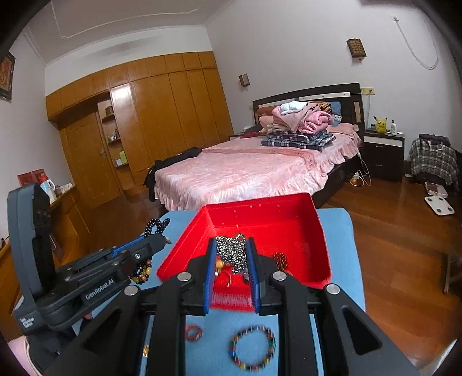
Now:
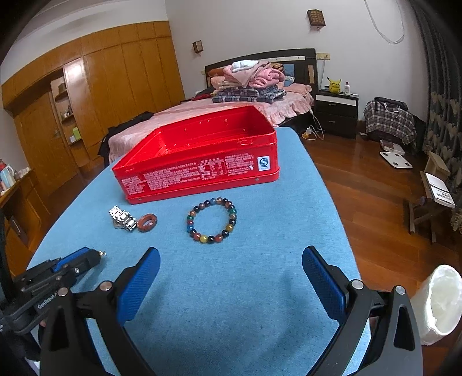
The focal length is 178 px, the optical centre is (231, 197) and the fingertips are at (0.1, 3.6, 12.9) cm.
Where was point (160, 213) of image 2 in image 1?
[206, 327]
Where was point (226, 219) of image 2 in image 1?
[265, 350]
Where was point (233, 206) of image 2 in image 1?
[274, 340]
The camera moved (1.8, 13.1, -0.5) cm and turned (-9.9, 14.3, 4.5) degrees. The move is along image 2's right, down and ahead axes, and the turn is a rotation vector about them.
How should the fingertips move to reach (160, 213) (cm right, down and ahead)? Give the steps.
In image 1: (206, 327)
Lens distortion: too large to triangulate
Depth ≈ 22.6 cm
Right of the camera ≈ -9.5 cm
Down from the camera ≈ 2.2 cm
Offset = (right, down, depth) - fingertips = (-9.5, 2.2, 22.6) - (0.1, 3.6, 12.9) = (-9.6, -1.4, 9.7) cm
Is that point where the fingertips would close? no
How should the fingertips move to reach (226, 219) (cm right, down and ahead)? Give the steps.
In image 1: (265, 350)
Lens distortion: too large to triangulate
Depth ≈ 19.7 cm
Right of the camera = (x - centre x) * depth / focal length = (226 - 231) * 19.7 / 178 = -0.6 cm
Down from the camera = (y - centre y) * depth / focal length = (219 - 197) * 19.7 / 178 = 2.4 cm
Offset = (right, down, depth) - fingertips = (-0.6, 2.4, 19.7) - (0.1, 3.6, 12.9) = (-0.7, -1.2, 6.8) cm
Is that point where the fingertips would close? no
